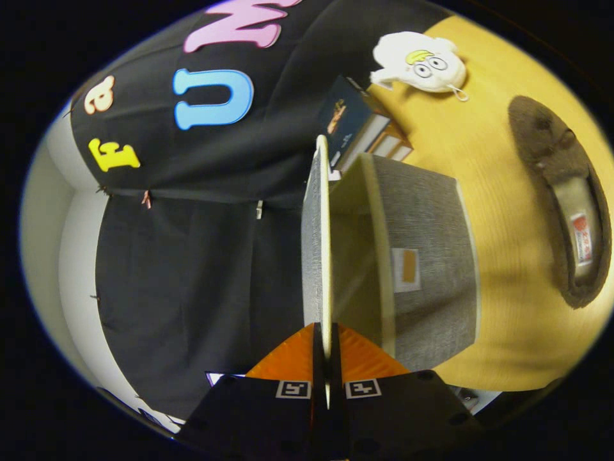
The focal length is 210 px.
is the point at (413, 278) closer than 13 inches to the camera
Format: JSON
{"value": true}

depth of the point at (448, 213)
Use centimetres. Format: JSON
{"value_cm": 20.3}

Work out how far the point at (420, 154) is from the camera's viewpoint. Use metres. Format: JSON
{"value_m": 0.327}

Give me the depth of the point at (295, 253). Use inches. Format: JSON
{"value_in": 42.2}

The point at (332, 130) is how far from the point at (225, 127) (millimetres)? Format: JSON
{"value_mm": 505}

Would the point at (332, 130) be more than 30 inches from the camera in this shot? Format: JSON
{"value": false}

